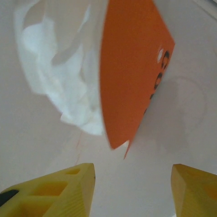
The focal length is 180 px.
In the end effector's own frame, reaching the white-and-orange pack @ (x=131, y=77) takes a move of 0.1 centimeters to the left, 4.1 centimeters up and 3.7 centimeters forward.
